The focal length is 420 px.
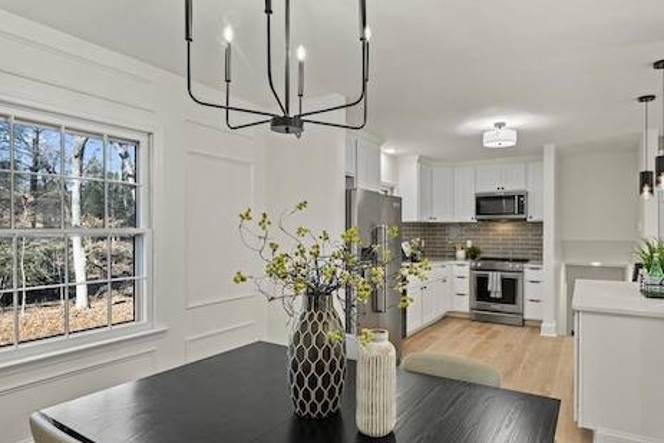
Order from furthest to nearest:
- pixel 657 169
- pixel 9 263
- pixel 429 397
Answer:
pixel 657 169 > pixel 9 263 > pixel 429 397

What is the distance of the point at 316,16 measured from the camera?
217cm

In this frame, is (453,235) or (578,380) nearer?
(578,380)

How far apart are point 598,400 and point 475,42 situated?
225 centimetres

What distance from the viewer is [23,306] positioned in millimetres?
2336

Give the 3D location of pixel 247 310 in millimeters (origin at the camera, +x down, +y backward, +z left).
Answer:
(738, -3551, 684)

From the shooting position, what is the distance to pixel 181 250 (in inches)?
120

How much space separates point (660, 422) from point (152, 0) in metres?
3.46

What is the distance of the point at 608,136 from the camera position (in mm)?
4443

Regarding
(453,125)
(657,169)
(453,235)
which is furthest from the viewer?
(453,235)

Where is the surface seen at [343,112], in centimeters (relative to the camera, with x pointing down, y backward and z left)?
(-91, -358, -11)

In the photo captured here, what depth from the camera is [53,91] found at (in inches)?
95.1

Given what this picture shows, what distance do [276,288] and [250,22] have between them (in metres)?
2.10

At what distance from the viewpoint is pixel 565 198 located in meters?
5.71

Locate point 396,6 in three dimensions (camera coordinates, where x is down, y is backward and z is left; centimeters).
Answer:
(-102, -203, -31)

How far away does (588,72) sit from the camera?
2.74 m

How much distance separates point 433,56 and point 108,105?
1971 millimetres

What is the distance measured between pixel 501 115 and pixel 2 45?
11.6ft

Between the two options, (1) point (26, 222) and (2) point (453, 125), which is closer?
(1) point (26, 222)

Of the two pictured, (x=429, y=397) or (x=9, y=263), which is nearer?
(x=429, y=397)

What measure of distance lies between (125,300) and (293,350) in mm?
1886

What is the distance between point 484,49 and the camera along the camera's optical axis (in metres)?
2.46

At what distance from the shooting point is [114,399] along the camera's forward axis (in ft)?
5.19
